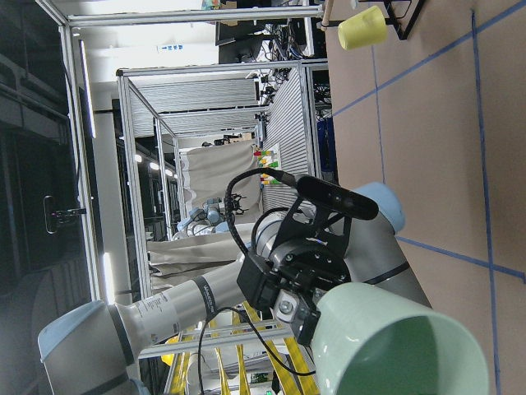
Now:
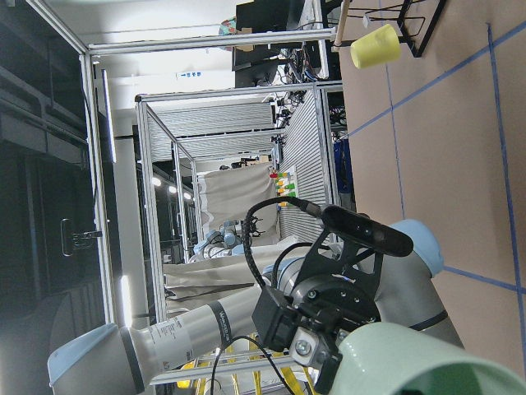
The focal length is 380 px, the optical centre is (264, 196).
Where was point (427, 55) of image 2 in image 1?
[413, 38]
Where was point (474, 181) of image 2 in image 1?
[453, 163]
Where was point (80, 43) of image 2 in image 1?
[59, 13]
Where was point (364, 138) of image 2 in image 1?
[348, 118]
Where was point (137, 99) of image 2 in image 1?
[118, 74]
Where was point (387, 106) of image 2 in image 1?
[372, 87]
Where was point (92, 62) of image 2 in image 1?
[72, 34]
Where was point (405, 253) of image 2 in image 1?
moved
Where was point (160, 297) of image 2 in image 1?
[145, 274]
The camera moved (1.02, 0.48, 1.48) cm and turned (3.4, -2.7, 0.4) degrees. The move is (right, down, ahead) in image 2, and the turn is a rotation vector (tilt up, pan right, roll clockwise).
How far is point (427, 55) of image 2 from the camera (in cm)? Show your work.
In image 1: (413, 38)
Lens distortion: small
Corrected for the turn = (413, 38) rotated by (-3.4, 2.7, -0.4) degrees = (429, 60)
Shift in y = 60 − 55 = 5 px, too small to triangulate
Depth ≈ 81.2 cm
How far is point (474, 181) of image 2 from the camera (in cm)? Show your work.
In image 1: (453, 163)
Lens distortion: small
Corrected for the turn = (453, 163) rotated by (-3.4, 2.7, -0.4) degrees = (475, 184)
Shift in y = 184 − 181 = 3 px, too small to triangulate
Depth ≈ 70.1 cm
